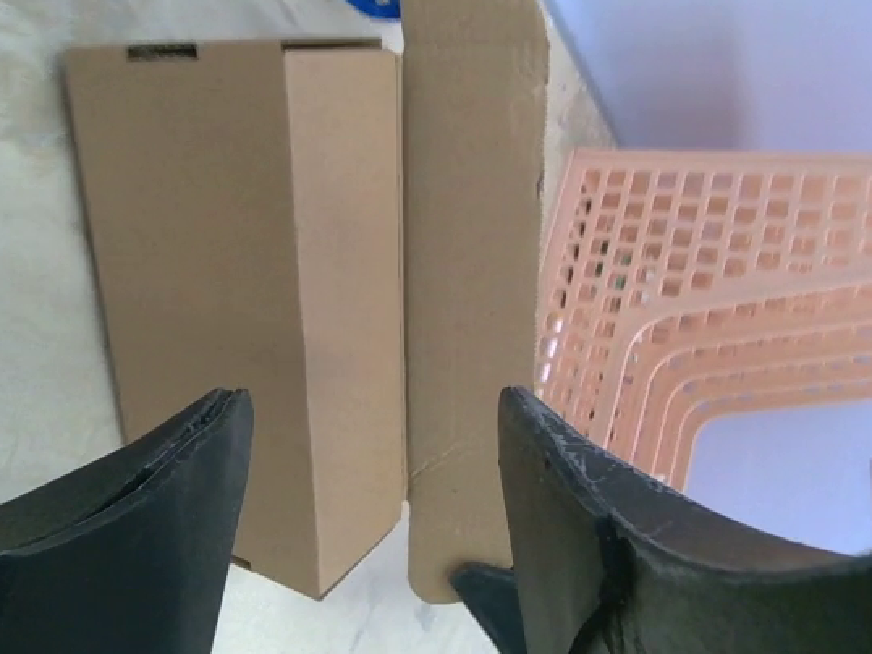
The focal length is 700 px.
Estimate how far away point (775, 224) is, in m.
0.49
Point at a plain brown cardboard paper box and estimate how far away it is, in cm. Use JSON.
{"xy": [214, 136], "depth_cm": 20.1}
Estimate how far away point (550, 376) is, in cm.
53.8
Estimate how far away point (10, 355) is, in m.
0.23
